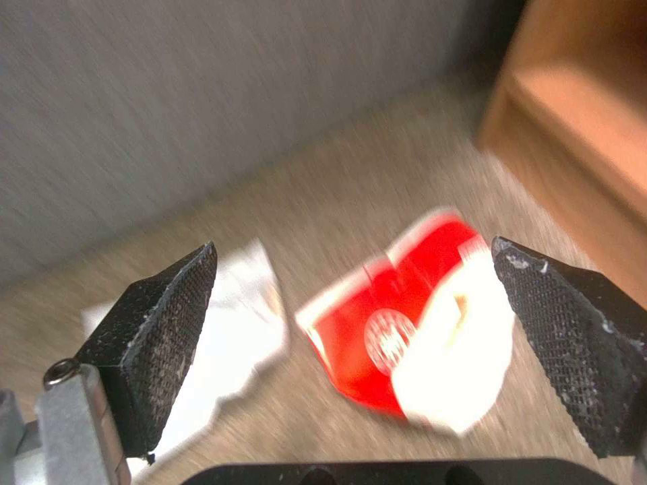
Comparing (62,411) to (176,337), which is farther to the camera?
(176,337)

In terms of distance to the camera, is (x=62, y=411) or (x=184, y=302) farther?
(x=184, y=302)

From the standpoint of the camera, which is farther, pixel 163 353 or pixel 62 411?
pixel 163 353

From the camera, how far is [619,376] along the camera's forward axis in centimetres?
6.9

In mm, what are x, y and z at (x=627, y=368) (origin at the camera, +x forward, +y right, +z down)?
(67, 63, 20)

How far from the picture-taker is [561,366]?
0.085 metres

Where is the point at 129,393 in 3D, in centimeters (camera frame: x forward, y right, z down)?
(6.9, -4.2, 2.5)

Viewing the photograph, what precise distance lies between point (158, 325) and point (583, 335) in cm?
10.3

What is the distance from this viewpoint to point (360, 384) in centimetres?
21.9

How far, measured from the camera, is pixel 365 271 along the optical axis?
27.3cm

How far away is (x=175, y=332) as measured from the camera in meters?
0.089

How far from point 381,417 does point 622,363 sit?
17.2 cm

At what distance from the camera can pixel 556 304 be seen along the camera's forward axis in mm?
86

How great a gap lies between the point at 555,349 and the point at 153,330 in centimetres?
10.4

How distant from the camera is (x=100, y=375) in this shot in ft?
0.220

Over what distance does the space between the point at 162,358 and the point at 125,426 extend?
14 mm

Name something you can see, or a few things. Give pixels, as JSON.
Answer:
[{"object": "crushed red-and-white carton", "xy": [397, 329]}]

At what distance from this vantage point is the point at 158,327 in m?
0.080
